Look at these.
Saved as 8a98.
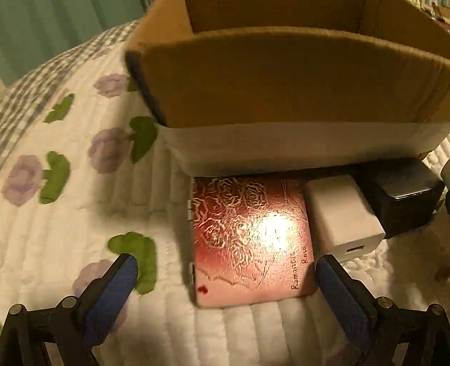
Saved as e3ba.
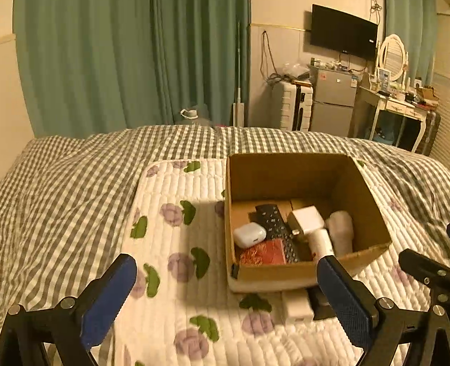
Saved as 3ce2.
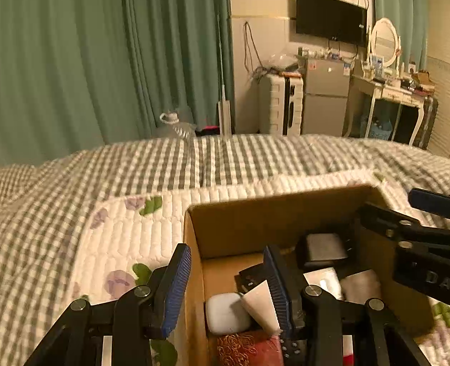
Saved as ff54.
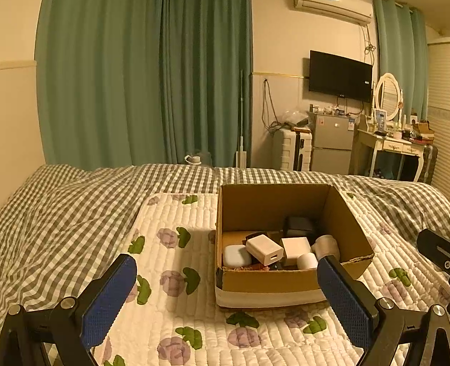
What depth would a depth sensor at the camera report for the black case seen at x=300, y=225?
I'd estimate 385 millimeters.

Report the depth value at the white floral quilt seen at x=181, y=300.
283 millimeters.

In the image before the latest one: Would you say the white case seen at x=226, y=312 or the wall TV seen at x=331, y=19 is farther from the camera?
That would be the wall TV.

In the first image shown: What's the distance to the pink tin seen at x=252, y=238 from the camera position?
The camera is 111 millimeters from the pink tin seen at x=252, y=238.

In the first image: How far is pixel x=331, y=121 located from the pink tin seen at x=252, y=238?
That's roughly 70 millimeters.

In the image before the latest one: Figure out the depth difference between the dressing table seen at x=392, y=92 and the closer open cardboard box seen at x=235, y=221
Depth difference is 1120 millimeters.

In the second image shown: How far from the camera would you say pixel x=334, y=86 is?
1544 millimeters or so.

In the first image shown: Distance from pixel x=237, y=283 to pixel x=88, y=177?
Somewhere around 132 millimeters.

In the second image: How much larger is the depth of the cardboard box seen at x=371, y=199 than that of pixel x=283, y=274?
The cardboard box seen at x=371, y=199 sits 56 millimeters further back.

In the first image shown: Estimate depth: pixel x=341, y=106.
Depth: 82 millimeters.

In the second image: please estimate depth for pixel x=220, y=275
Estimated at 300 millimeters.

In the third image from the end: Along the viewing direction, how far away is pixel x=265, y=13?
Looks like 1564 millimeters.

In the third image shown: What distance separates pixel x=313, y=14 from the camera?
Depth: 1365 millimeters.

